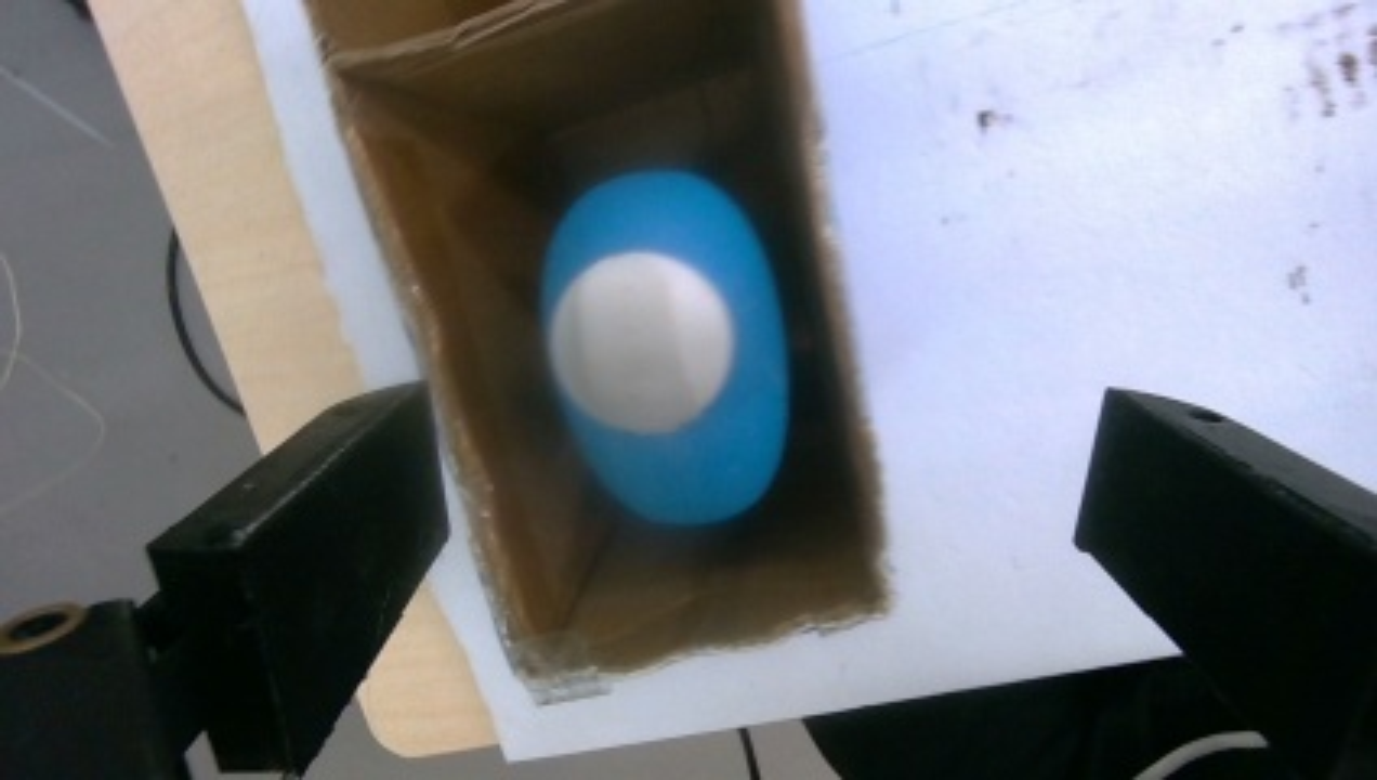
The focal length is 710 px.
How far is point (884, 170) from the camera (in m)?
0.293
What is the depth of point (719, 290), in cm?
12.5
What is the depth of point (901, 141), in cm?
29.0
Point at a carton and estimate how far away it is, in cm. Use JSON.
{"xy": [488, 440], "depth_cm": 17.7}
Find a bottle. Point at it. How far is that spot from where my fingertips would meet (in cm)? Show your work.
Where the fingertips would meet: at (752, 430), depth ≈ 11.2 cm
Bottle: at (716, 472), depth ≈ 15.3 cm
Forward = object depth − fingertip depth = 15.3 − 11.2 = 4.1 cm
Right of the fingertips ≈ -0.4 cm
Down from the fingertips ≈ 1.2 cm
Total distance = √(forward² + right² + down²) = √(4.1² + (-0.4)² + 1.2²) = 4.3 cm
